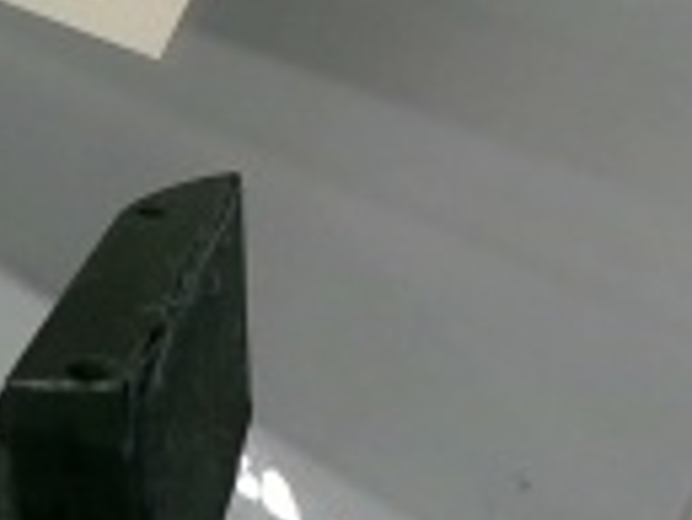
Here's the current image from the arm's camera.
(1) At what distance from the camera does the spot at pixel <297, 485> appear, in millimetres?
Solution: 176mm
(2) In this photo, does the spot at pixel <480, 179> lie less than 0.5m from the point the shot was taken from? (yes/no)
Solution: Yes
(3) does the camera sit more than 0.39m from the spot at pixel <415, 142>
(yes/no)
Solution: No
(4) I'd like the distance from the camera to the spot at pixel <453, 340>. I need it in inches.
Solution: 7.1in
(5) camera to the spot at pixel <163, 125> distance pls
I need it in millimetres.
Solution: 225mm
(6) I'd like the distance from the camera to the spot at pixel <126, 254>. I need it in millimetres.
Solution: 93mm
